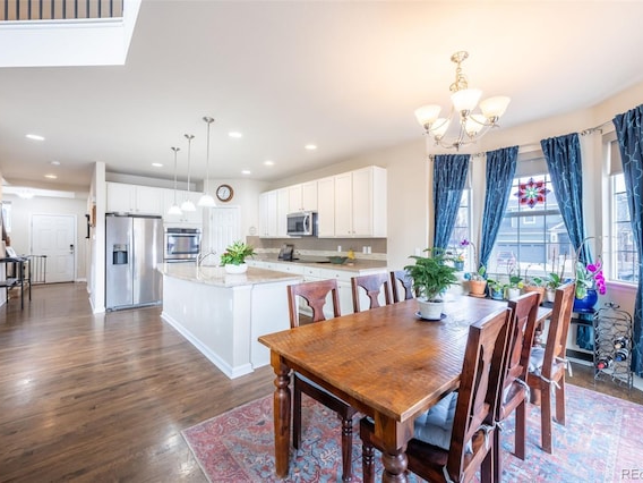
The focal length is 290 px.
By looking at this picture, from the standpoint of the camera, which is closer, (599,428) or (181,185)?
(599,428)

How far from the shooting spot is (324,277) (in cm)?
449

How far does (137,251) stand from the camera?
5474 mm

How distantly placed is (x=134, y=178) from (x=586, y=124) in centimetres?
722

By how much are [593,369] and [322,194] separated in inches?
156

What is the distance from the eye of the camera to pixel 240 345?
112 inches

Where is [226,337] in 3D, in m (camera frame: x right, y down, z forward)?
(-0.91, 0.93, 2.90)

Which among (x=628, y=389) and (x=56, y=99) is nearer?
(x=628, y=389)

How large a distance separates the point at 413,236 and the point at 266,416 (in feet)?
8.92

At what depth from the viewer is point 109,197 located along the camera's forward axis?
5317 mm

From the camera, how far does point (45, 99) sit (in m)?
2.84

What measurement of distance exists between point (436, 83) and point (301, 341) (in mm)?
2282

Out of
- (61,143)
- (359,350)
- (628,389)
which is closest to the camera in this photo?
(359,350)

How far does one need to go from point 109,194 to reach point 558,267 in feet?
22.2

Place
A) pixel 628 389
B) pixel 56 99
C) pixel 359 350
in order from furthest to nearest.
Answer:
pixel 56 99 → pixel 628 389 → pixel 359 350

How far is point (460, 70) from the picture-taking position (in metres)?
2.10

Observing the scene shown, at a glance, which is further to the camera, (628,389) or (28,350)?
(28,350)

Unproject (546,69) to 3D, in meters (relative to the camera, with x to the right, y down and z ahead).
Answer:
(1.72, -1.31, 2.18)

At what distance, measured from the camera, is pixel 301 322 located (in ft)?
14.4

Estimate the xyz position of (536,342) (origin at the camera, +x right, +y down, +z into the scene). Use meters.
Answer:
(1.55, 0.73, 2.07)

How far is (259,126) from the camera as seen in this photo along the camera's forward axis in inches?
136

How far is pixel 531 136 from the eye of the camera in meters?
3.24

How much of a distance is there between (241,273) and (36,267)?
27.8 feet
